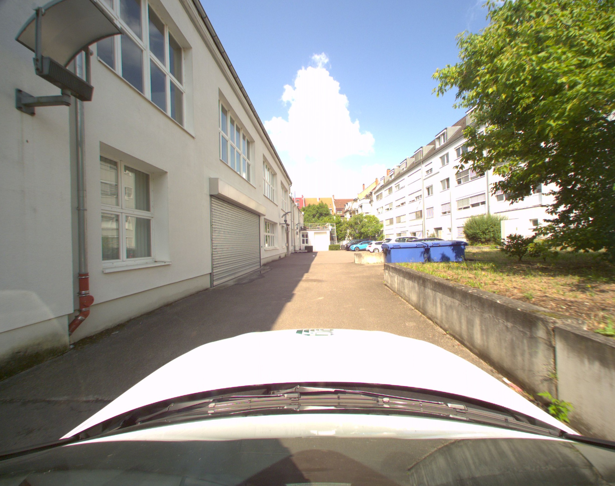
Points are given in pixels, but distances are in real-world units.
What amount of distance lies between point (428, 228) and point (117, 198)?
34930 millimetres

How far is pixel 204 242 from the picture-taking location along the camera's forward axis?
765 cm

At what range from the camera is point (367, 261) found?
49.2ft

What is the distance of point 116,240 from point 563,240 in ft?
28.2

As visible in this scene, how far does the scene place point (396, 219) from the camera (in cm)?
4414

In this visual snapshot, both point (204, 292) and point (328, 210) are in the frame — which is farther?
point (328, 210)

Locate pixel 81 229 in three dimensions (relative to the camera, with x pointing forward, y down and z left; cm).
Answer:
(363, -19, 364)

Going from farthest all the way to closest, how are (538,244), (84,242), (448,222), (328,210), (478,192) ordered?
(328,210)
(448,222)
(478,192)
(538,244)
(84,242)

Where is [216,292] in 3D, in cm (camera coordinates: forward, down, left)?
(729, 157, 301)

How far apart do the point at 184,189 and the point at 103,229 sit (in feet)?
9.63

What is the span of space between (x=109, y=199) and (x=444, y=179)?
22.8 ft

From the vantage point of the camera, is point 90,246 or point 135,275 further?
point 135,275

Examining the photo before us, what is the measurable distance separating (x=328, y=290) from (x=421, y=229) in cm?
3220

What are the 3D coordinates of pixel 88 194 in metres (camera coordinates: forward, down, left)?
(3.75, -0.76, 3.64)

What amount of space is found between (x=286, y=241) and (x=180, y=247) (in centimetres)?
1822

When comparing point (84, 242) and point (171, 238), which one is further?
point (171, 238)

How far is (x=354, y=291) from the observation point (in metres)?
6.73

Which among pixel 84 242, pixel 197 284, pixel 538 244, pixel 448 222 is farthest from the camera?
pixel 448 222

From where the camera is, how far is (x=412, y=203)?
122 feet

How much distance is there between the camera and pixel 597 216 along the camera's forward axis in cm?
396

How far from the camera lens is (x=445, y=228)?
95.1 ft

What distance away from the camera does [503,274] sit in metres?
4.37

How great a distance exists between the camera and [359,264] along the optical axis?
46.2 ft
